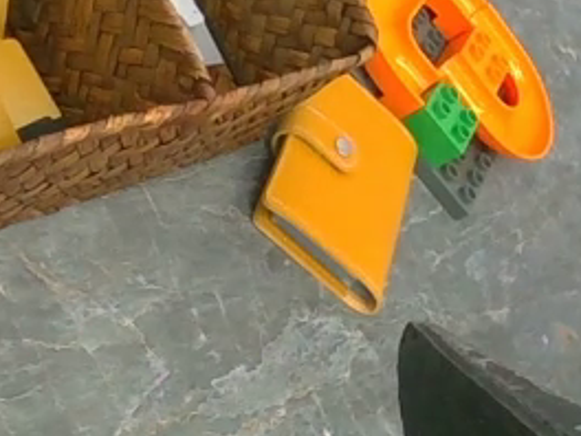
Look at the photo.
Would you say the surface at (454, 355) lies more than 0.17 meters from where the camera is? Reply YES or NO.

NO

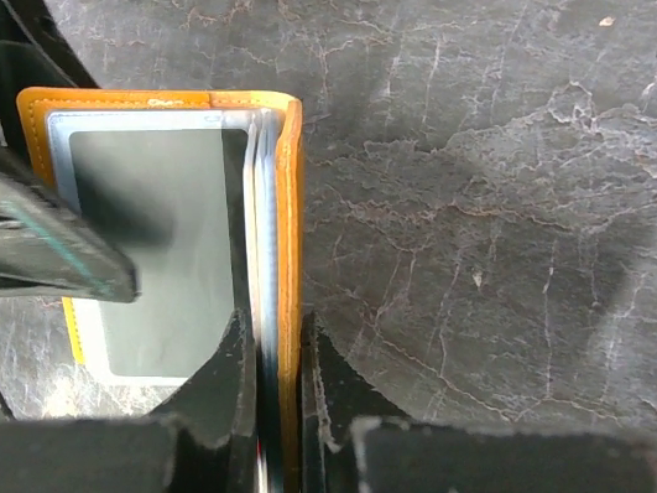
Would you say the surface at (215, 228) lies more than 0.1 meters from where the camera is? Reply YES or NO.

YES

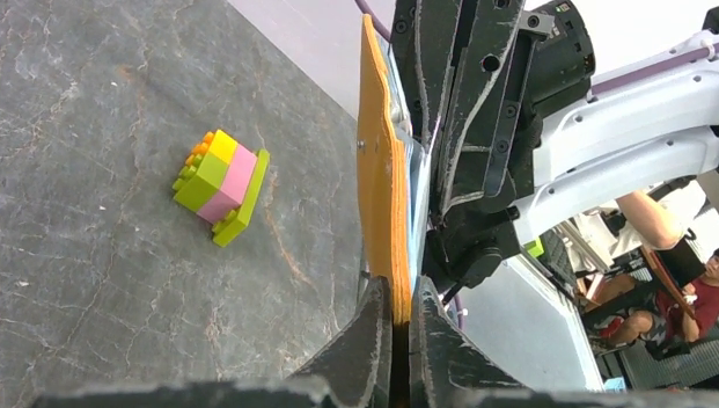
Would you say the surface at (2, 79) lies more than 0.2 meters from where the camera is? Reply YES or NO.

YES

